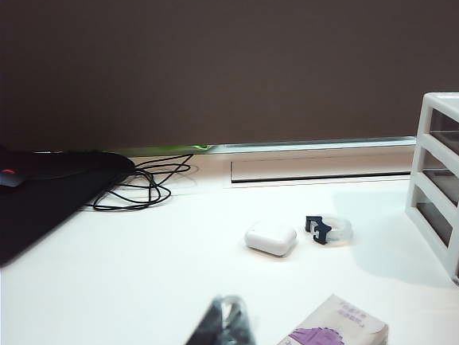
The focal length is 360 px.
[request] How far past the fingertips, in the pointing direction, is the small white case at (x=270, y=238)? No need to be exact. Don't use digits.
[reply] twenty-five centimetres
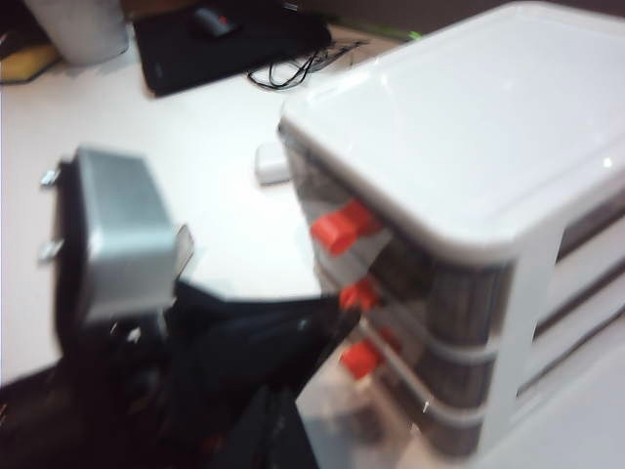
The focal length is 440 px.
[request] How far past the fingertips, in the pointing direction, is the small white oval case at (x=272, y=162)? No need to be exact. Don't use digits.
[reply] thirty-four centimetres
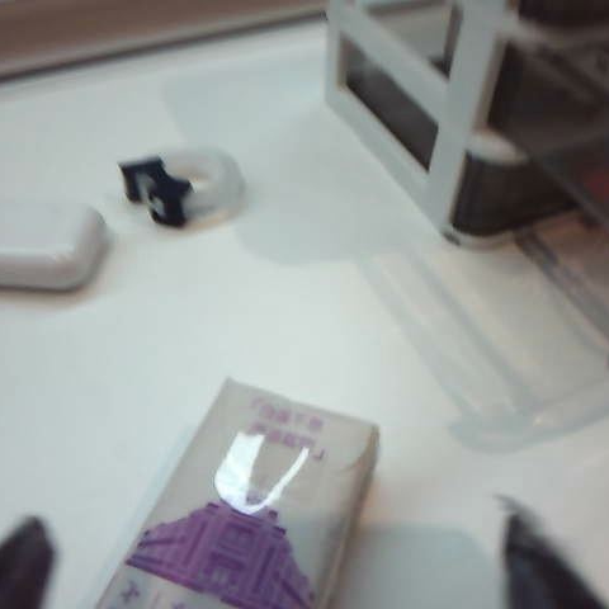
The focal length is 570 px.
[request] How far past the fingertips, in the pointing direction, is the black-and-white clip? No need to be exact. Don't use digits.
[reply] twenty centimetres
